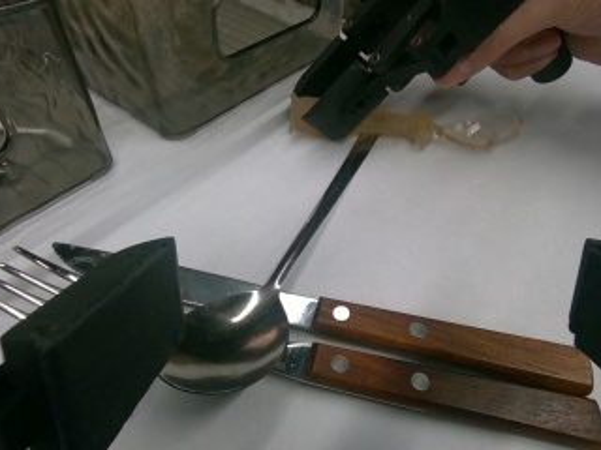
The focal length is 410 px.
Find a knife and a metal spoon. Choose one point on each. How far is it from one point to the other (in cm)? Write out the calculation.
Knife: pixel (554, 417), depth ≈ 12.9 cm
Metal spoon: pixel (231, 349), depth ≈ 11.7 cm
Difference across the image ≈ 10.3 cm
Depth difference = 12.9 − 11.7 = 1.2 cm
Distance = √(difference across the image² + depth difference²) = √(10.3² + 1.2²) = 10.4 cm
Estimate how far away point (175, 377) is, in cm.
11.0
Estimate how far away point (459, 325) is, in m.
0.145
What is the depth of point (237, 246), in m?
0.172
